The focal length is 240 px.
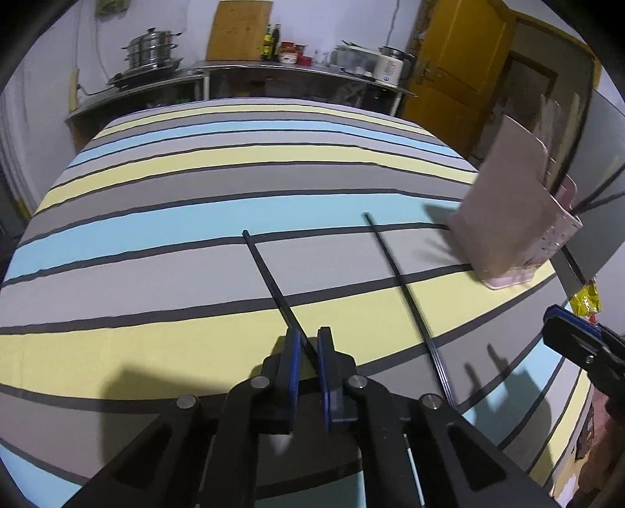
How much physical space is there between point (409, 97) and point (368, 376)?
163.0 cm

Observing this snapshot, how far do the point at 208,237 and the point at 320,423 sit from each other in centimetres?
14.5

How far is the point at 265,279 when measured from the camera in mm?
154

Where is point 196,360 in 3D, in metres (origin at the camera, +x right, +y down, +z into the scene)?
(-0.063, 0.048, 0.116)

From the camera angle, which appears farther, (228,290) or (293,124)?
(293,124)

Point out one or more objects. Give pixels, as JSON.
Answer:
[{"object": "yellow door", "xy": [461, 67]}, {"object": "steel counter", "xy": [250, 64]}, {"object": "steamer pot", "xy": [152, 51]}]

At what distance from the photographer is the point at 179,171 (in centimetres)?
21.0

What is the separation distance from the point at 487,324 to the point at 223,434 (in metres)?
0.21

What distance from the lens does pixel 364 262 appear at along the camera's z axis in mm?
178

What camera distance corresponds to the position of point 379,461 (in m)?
0.04

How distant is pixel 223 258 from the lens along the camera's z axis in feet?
0.52

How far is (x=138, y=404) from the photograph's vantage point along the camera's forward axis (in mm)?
91

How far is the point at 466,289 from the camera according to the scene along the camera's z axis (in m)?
0.18

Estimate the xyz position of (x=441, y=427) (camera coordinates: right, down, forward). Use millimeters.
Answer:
(40, 48, 54)

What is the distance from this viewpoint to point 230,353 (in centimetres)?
12.3

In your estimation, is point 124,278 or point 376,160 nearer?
point 124,278

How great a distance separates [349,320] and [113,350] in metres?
0.15

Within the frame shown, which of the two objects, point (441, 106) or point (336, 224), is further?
point (441, 106)
